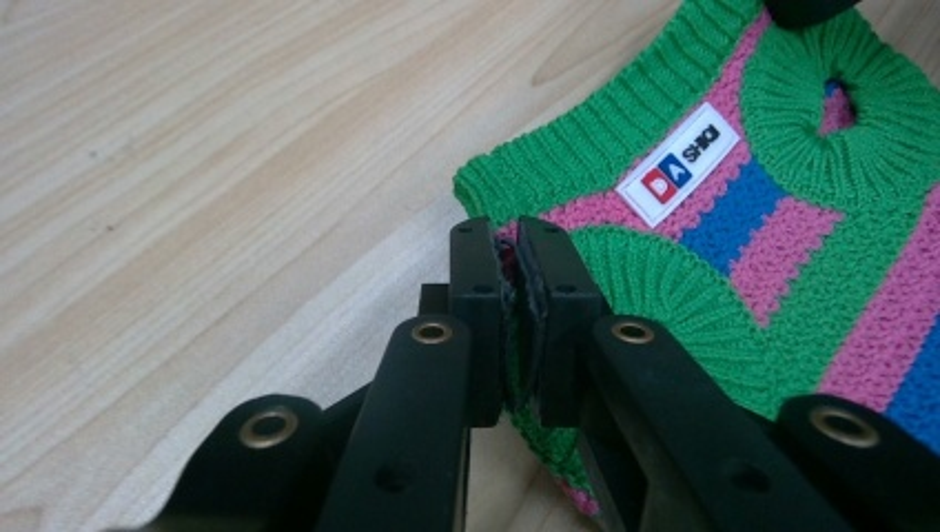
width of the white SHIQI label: 1.3 cm.
